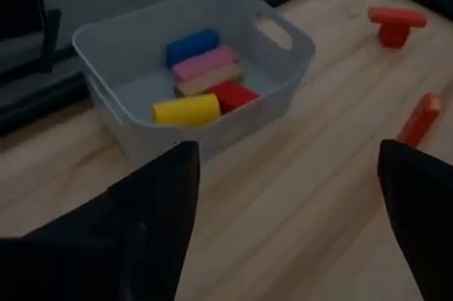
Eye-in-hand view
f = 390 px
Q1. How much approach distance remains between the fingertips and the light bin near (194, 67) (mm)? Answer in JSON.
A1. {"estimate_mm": 307}

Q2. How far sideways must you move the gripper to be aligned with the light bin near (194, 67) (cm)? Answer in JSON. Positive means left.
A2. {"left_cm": 7.7}

